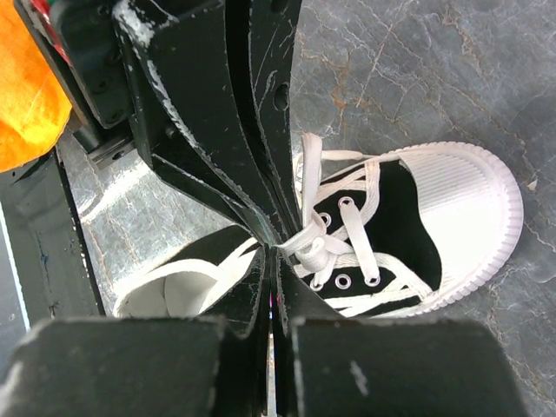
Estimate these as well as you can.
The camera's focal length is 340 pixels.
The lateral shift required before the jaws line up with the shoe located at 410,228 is 0.075 metres to the right.
